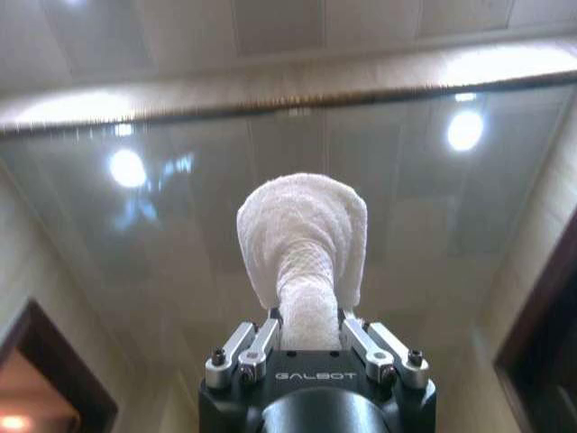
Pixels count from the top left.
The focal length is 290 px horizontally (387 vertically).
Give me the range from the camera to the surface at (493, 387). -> 158.9 cm
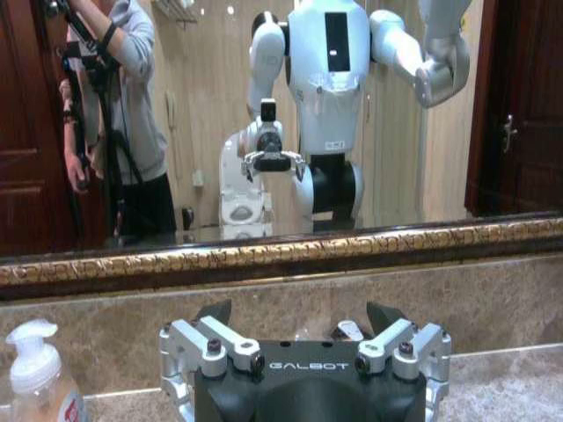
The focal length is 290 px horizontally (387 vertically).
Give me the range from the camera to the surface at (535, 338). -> 39.7 cm
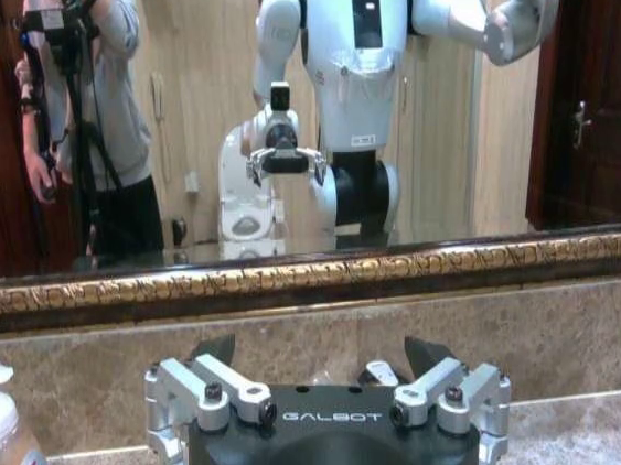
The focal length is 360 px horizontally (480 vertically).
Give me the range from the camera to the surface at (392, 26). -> 50.9 cm
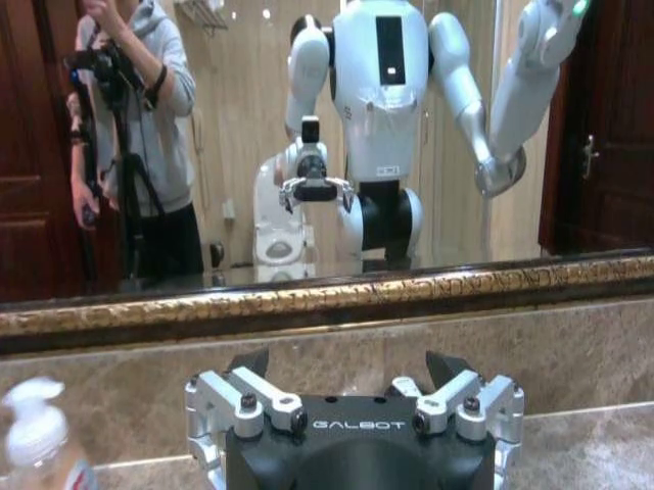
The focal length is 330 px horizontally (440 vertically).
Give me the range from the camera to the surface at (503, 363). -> 37.2 cm
